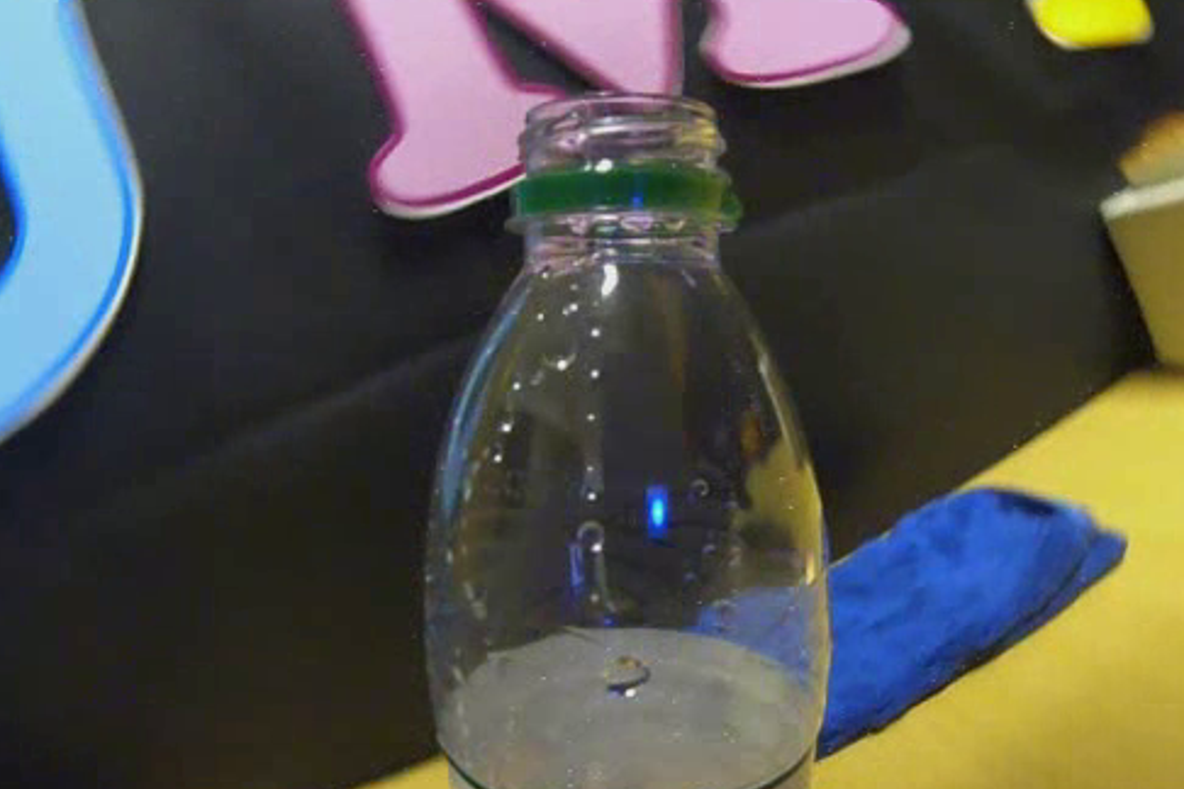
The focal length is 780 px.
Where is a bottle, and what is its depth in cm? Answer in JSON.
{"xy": [620, 580], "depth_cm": 9.5}
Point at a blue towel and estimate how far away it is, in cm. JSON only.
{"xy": [987, 556], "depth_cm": 34.1}
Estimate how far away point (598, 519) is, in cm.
9.5
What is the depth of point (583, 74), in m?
0.357
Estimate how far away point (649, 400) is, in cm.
9.5
